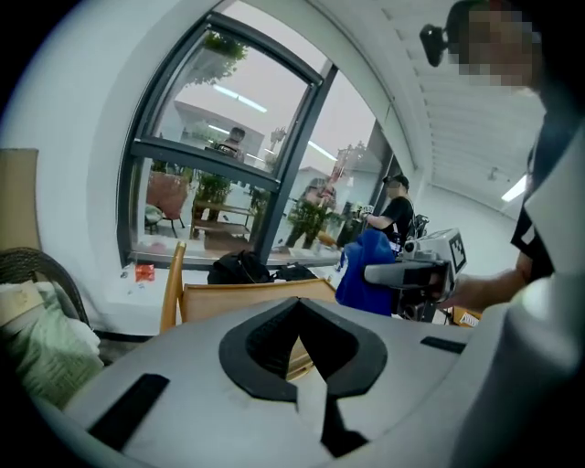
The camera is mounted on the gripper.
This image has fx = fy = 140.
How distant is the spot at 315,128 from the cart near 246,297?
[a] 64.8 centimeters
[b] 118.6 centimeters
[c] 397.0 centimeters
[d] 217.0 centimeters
[b] 118.6 centimeters
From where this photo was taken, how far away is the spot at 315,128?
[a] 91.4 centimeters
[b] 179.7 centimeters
[a] 91.4 centimeters
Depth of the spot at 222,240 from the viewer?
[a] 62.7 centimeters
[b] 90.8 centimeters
[b] 90.8 centimeters
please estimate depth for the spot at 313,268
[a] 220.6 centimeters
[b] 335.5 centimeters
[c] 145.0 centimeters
[c] 145.0 centimeters
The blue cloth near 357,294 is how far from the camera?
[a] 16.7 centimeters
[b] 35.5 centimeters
[a] 16.7 centimeters
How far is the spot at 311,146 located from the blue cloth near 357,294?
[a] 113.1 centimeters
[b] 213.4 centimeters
[a] 113.1 centimeters
